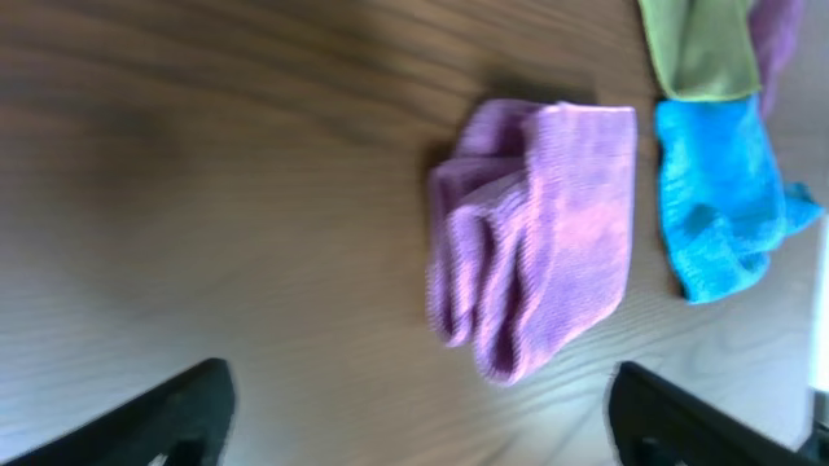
**Give the sideways, vertical and forward/back distances from the fingertips to the purple cloth at x=531, y=188. [mm] No need to be exact. Reply in plain English.**
Approximately 53 mm right, 6 mm up and 111 mm forward.

**Give the sideways, vertical and forward/back distances from the fingertips to the green cloth at x=697, y=34. [mm] No need to be exact. Reply in plain English.**
Approximately 229 mm right, 69 mm up and 307 mm forward.

**is the blue cloth at x=732, y=212 left of the jaws
Reply YES or NO.**
NO

**How far past the fingertips, in the pointing direction, is the blue cloth at x=732, y=212 in mm? No need to be exact. Reply in plain English.**
Still 292 mm.

